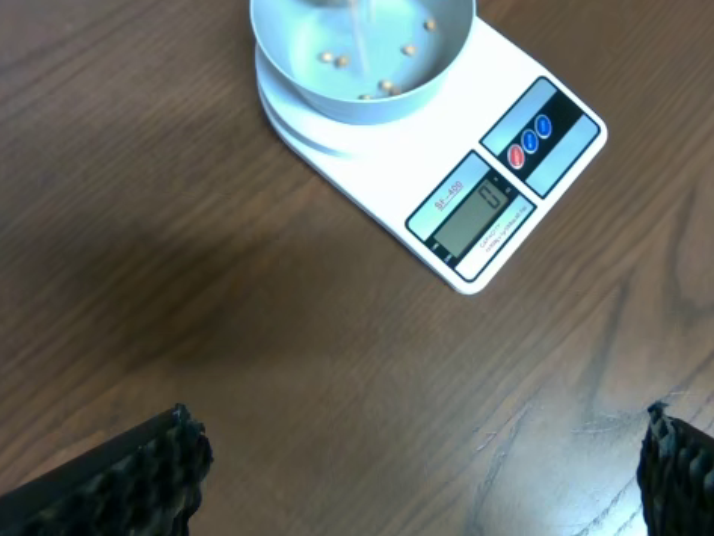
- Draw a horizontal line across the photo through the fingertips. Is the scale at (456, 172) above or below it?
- Above
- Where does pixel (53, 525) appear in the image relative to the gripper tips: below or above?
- Below
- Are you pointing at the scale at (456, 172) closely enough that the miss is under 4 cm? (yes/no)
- Yes
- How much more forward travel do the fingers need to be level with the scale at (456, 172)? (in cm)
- 23.3 cm
